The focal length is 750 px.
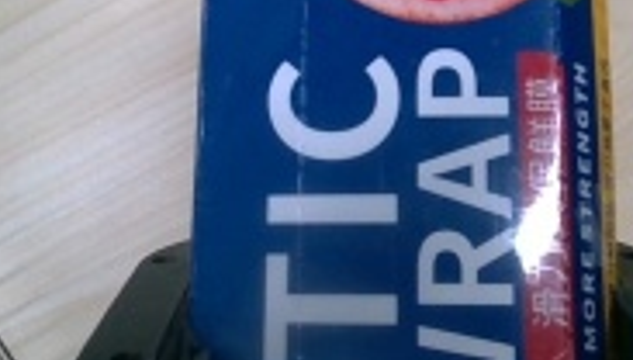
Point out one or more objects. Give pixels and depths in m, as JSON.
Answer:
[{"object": "box", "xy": [399, 178], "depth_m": 0.083}]

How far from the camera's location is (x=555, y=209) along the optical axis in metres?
0.081

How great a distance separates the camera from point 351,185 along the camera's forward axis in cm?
8.3

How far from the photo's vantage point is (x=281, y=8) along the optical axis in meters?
0.089

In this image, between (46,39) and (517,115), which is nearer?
(517,115)

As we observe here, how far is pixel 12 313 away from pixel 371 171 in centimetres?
24.7

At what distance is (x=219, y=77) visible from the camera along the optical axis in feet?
0.289

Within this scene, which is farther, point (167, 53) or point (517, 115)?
point (167, 53)

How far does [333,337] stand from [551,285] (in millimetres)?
24

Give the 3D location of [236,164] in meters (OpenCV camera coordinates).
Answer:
(-0.009, -0.002, 0.085)

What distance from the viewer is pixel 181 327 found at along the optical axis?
8.2cm

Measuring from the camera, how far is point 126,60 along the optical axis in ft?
1.016

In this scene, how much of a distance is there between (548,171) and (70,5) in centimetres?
26.6

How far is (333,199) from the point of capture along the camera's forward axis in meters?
0.083

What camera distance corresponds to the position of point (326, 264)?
0.081 m

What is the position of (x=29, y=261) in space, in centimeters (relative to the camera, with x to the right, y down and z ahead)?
(-11.3, 3.2, 29.3)

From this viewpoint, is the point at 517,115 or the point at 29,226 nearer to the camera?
the point at 517,115
